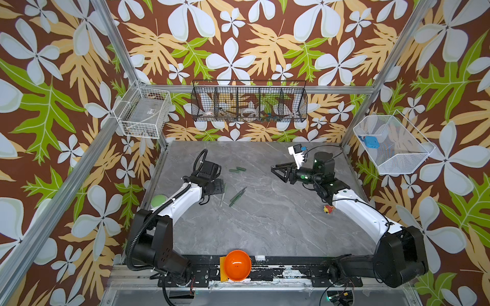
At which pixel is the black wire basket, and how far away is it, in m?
(251, 101), 1.009 m
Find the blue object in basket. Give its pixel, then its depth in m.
(371, 142), 0.865 m
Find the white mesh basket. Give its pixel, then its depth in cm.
(401, 149), 79.6 cm
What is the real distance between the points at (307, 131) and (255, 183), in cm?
49.1
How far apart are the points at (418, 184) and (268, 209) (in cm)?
60.8
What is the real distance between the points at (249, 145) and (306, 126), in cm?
37.7
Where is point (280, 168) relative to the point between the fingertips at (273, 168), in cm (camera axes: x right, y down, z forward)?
1.5, 0.1, -5.3
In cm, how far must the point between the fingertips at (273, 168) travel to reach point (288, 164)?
6.0
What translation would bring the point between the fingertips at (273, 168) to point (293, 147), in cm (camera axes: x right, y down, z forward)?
6.2, -7.9, -6.9
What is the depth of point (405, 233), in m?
0.455
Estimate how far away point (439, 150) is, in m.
0.633
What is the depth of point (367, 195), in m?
1.031
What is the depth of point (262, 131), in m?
1.192
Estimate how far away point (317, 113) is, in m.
1.085
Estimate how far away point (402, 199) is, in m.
0.789
